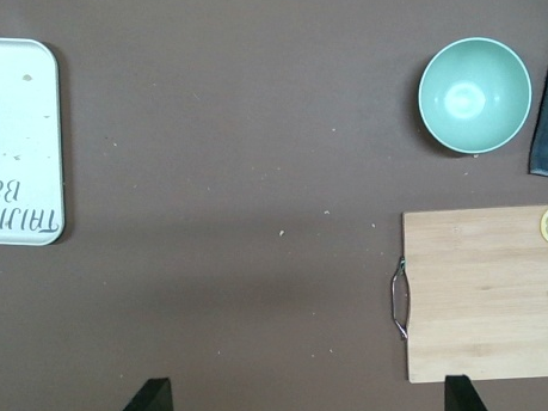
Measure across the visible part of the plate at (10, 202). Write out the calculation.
Actual span ~ 26.8 cm
Edge pixels: (10, 38), (10, 244)
Span in pixels = 244 - 38 = 206 px
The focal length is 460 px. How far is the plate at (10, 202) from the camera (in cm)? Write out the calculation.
Distance from the camera = focal length * actual span / span in pixels = 460 * 26.8 / 206 = 59.8 cm
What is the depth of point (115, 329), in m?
0.64
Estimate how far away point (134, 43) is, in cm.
58.7
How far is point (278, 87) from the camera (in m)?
0.59
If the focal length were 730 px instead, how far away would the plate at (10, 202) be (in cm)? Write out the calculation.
Distance from the camera = focal length * actual span / span in pixels = 730 * 26.8 / 206 = 95.0 cm
